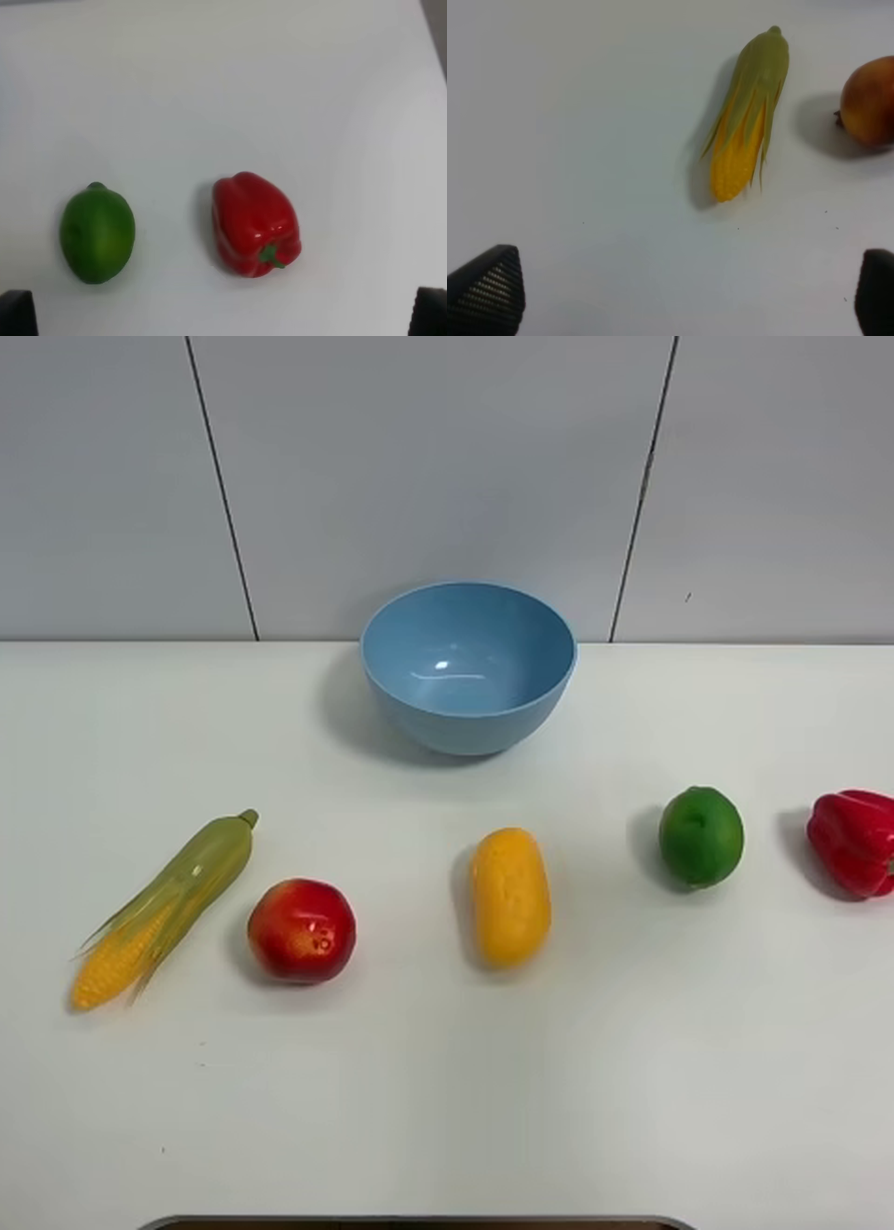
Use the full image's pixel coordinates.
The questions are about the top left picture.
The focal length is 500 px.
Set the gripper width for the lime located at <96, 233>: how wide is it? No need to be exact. 68 millimeters
